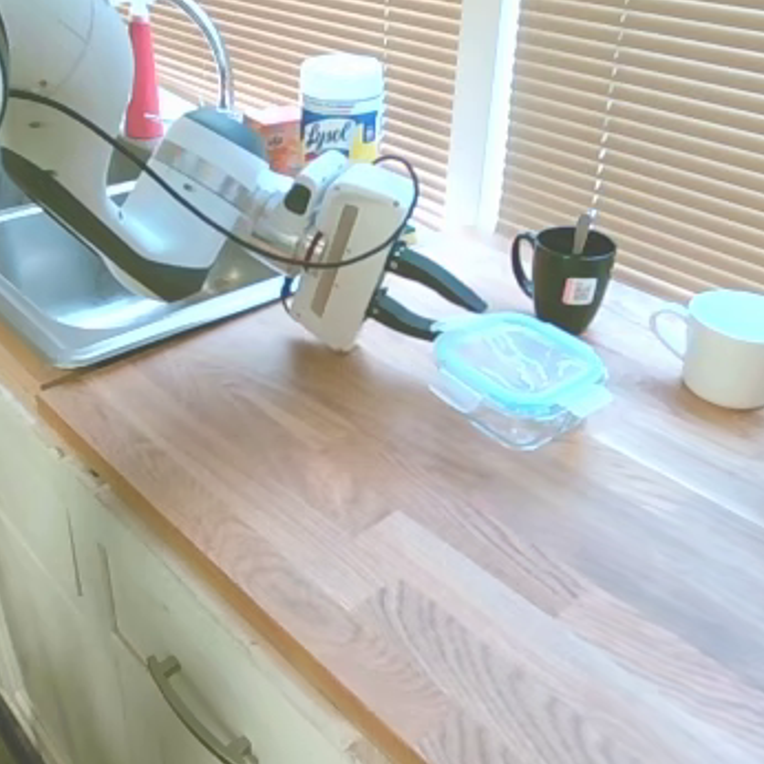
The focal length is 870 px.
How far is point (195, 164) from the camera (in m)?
0.746
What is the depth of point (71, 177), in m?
0.631
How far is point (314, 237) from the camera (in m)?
0.828
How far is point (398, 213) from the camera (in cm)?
77.6
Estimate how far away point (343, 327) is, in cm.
87.7
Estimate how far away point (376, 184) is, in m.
0.774
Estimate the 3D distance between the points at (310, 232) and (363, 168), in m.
0.081
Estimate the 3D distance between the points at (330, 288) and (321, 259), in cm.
3.2
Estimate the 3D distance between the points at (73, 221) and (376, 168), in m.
0.283
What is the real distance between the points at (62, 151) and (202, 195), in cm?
16.3
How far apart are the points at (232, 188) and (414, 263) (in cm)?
18.0
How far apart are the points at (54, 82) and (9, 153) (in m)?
0.073
